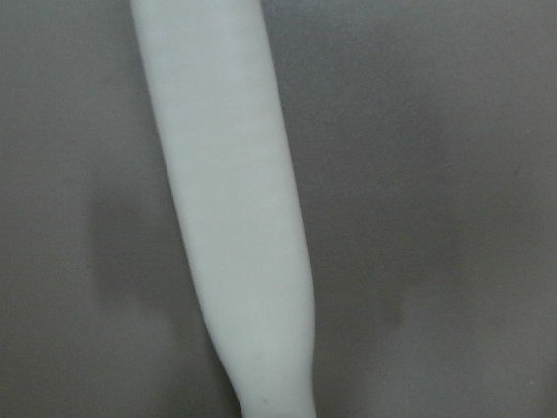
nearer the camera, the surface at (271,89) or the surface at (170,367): The surface at (271,89).
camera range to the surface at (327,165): 20.0 cm.
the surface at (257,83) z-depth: 15.6 cm.
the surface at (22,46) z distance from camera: 19.4 cm.
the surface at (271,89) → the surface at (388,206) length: 7.8 cm.
